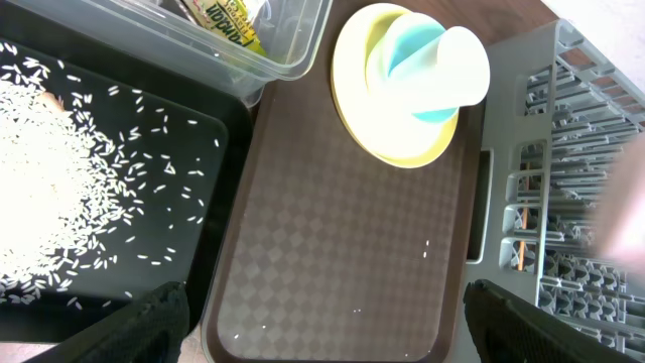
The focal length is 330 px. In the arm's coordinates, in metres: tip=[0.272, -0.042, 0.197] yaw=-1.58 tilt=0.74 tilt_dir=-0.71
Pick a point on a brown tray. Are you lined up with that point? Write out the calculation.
Brown tray: pixel (330, 291)
Spot straight below the gripper: (198, 241)
Gap right in the picture ~ 0.128 m
Gap up in the picture ~ -0.056 m
Picture right, in the arm's axes = (cos(yaw), sin(yaw)) = (cos(-1.58), sin(-1.58)) = (-0.009, -1.000)
Picture up, in the arm's axes = (-sin(yaw), cos(yaw)) = (1.000, -0.009)
Move = gap right * picture right + gap up * picture up = 0.128 * (-0.009, -1.000) + (-0.056) * (1.000, -0.009) = (-0.057, -0.127) m
Target = tip + move = (0.272, -0.042) + (-0.057, -0.127) = (0.215, -0.169) m
Distance to move = sqrt((-0.057)**2 + (-0.127)**2) = 0.139 m
Lined up (within 0.02 m)? 0.139 >= 0.02, so no
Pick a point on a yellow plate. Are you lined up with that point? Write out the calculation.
Yellow plate: pixel (366, 26)
Spot straight below the gripper: (198, 241)
Gap right in the picture ~ 0.162 m
Gap up in the picture ~ 0.226 m
Picture right, in the arm's axes = (cos(yaw), sin(yaw)) = (cos(-1.58), sin(-1.58)) = (-0.009, -1.000)
Picture up, in the arm's axes = (-sin(yaw), cos(yaw)) = (1.000, -0.009)
Move = gap right * picture right + gap up * picture up = 0.162 * (-0.009, -1.000) + 0.226 * (1.000, -0.009) = (0.225, -0.164) m
Target = tip + move = (0.272, -0.042) + (0.225, -0.164) = (0.497, -0.206) m
Distance to move = sqrt(0.225**2 + (-0.164)**2) = 0.278 m
Lined up (within 0.02 m)? 0.278 >= 0.02, so no
